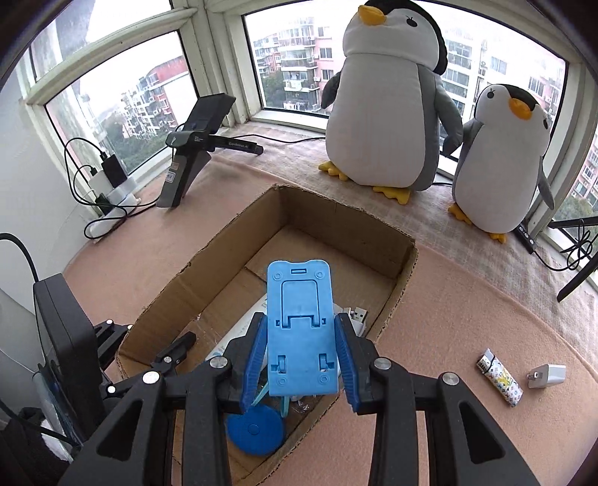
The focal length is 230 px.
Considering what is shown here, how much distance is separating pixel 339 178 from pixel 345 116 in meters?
0.10

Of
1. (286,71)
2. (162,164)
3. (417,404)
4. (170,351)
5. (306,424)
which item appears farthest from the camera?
(162,164)

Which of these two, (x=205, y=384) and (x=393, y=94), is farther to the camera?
(x=393, y=94)

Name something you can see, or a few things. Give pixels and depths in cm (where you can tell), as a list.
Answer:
- white plug adapter (547, 376)
- patterned lighter (499, 378)
- blue folding phone stand (301, 329): 11.7 cm

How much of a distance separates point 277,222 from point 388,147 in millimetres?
173

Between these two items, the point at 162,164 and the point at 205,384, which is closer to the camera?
the point at 205,384

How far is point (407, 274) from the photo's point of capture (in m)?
0.17

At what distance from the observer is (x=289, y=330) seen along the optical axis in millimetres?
117

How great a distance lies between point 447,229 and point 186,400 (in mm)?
328

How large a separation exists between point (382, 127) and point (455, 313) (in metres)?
0.23

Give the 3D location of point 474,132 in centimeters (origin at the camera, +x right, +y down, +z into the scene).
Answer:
(21.4, -15.7, 19.0)

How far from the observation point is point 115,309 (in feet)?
0.83

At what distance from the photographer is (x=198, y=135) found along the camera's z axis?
0.974 ft

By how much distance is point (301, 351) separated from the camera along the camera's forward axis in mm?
112

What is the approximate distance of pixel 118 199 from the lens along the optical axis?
0.34 metres

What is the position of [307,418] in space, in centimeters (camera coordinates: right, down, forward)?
(0.6, 12.2, 14.7)

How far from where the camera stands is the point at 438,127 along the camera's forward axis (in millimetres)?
226

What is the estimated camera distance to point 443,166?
1.055 feet
